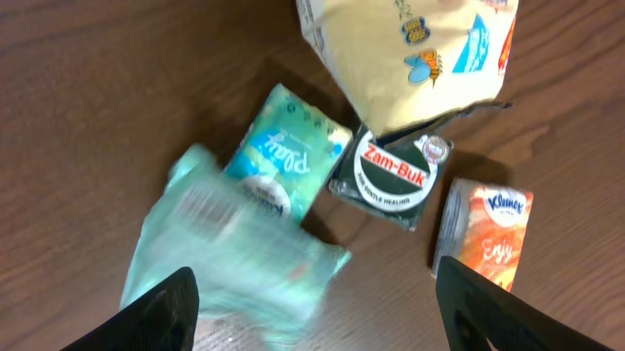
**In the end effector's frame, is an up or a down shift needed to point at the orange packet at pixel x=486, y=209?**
It's down.

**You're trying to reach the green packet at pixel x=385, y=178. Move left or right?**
The answer is right.

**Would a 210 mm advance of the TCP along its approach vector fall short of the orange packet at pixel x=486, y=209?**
No

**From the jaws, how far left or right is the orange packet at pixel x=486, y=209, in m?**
From here, 0.114 m right.

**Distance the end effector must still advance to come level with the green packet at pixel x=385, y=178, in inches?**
About 4.0 in.

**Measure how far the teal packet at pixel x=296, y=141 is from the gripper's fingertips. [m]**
That's about 0.095 m.

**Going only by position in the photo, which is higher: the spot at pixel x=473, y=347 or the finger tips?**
The finger tips are higher in the photo.

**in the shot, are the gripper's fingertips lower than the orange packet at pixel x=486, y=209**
Yes.

